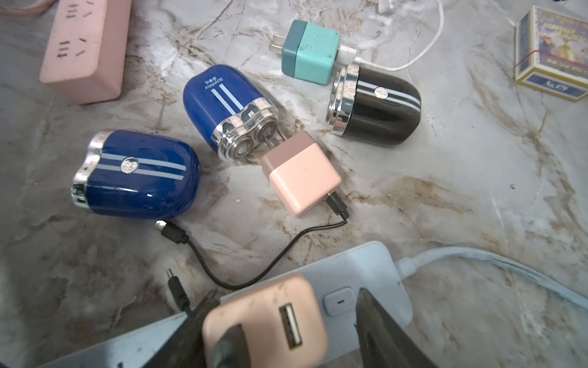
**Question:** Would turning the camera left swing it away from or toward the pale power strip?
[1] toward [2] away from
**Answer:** [1]

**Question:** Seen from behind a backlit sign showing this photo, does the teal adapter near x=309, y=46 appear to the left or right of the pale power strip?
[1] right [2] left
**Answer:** [2]

